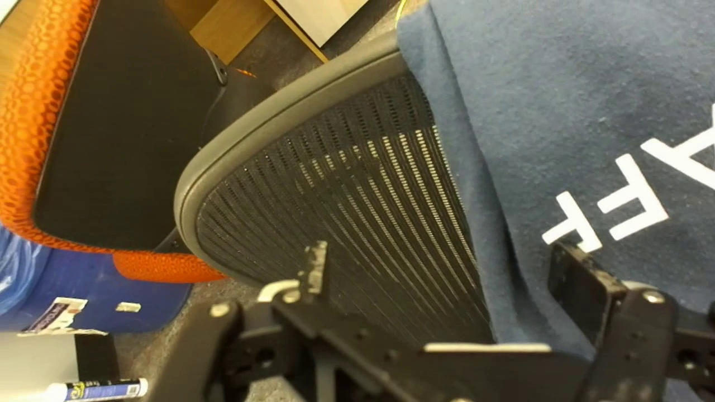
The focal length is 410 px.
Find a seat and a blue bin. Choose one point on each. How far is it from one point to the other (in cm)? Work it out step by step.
Seat: pixel (123, 96), depth ≈ 61.6 cm
Blue bin: pixel (78, 275), depth ≈ 121.1 cm
Gap in the image plane ≈ 60.5 cm
Depth gap = 121.1 - 61.6 = 59.5 cm
Total distance = √(gap in the image plane² + depth gap²) = √(60.5² + 59.5²) = 84.9 cm
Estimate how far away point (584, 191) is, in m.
0.15
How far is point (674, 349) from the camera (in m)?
0.11
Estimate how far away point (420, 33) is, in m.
0.19
